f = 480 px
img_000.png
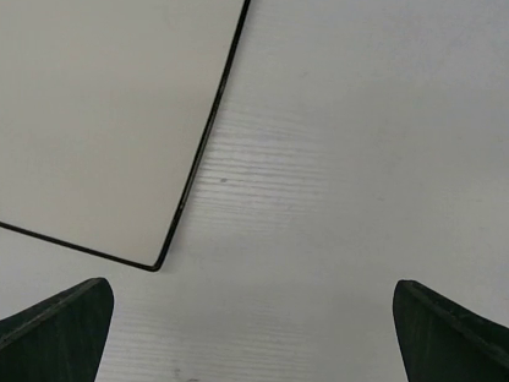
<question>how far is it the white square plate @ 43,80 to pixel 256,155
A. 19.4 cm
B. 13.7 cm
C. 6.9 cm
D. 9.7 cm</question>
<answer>B</answer>
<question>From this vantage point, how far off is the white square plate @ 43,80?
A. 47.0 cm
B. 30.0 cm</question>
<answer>B</answer>
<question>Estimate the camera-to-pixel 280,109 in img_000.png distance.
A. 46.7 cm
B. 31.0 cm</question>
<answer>B</answer>
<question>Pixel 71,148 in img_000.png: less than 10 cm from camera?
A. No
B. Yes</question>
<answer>A</answer>
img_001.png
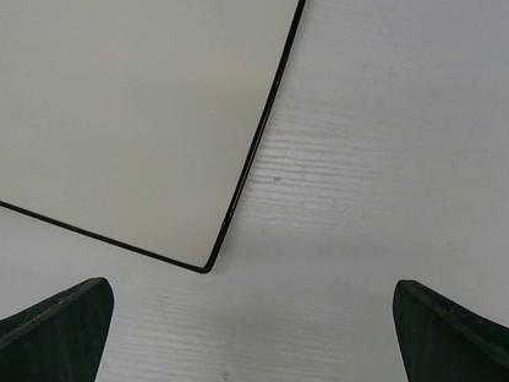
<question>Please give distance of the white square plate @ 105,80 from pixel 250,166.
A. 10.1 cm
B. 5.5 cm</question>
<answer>A</answer>
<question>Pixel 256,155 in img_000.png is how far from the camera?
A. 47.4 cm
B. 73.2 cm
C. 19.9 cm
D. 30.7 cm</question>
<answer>D</answer>
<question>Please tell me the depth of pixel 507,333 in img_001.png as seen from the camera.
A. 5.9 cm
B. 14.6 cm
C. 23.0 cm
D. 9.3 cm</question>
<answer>D</answer>
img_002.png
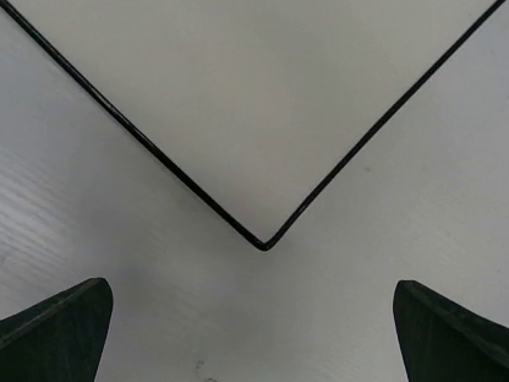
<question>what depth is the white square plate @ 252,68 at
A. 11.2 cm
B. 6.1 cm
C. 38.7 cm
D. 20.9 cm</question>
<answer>D</answer>
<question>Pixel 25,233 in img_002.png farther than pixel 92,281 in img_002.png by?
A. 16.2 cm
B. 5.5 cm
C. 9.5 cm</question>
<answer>B</answer>
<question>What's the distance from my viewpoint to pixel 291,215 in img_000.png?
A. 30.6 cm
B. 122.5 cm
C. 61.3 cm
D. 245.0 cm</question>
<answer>A</answer>
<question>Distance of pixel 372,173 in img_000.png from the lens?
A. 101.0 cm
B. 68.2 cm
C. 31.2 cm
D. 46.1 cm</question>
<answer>C</answer>
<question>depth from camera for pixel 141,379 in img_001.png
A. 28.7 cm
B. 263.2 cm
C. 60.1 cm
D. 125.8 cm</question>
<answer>A</answer>
